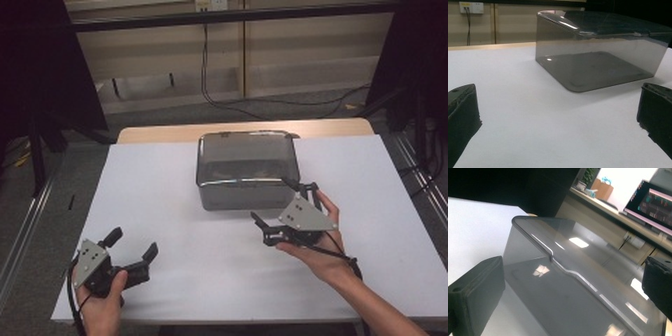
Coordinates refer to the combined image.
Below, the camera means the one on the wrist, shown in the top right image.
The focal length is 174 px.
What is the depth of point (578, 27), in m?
0.253
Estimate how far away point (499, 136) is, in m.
0.195
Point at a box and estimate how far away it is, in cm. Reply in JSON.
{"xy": [599, 53], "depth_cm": 26.2}
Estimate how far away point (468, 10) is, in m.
1.292
